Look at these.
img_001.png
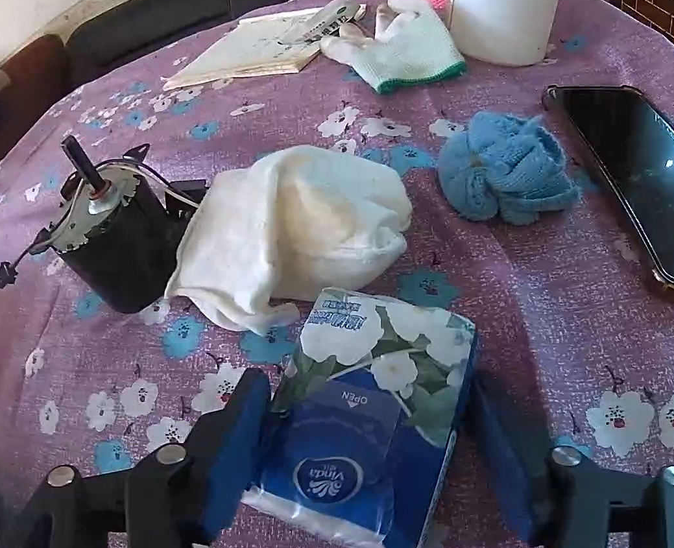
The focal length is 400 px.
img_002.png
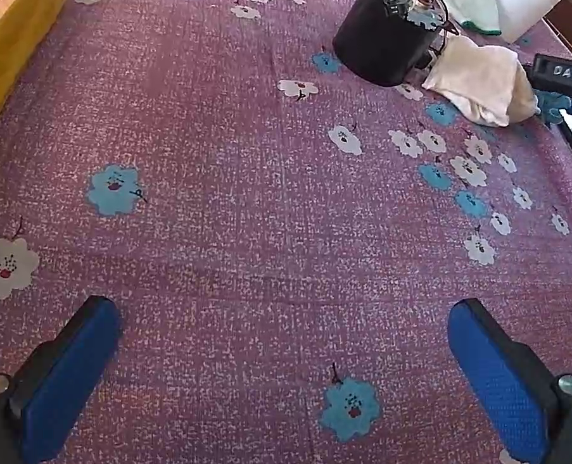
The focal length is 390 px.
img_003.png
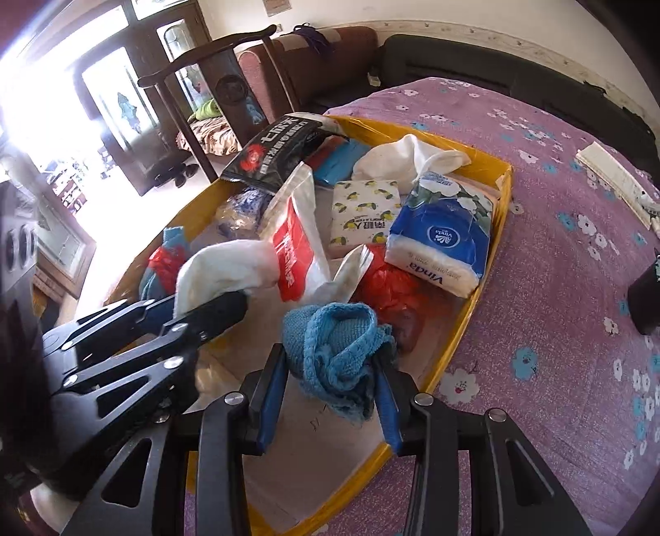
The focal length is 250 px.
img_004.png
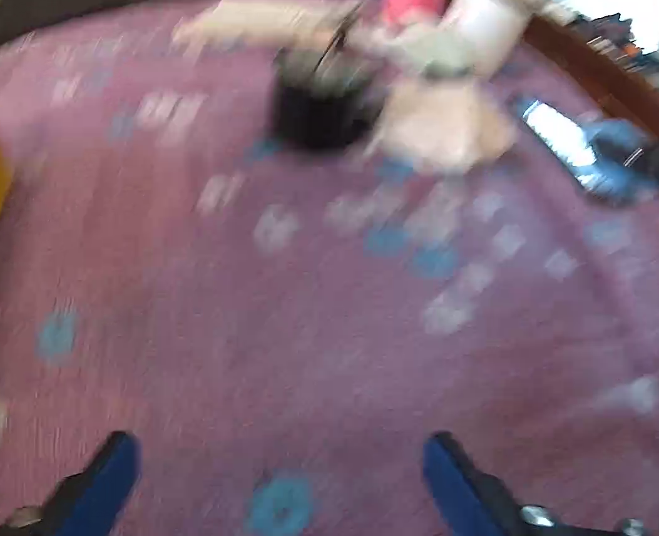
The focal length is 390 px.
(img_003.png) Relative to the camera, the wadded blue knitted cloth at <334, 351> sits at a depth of 0.10 m.
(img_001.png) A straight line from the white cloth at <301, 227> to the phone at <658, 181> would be 0.17 m long.
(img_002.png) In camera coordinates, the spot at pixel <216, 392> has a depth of 0.11 m.
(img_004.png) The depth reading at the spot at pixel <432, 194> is 0.23 m.
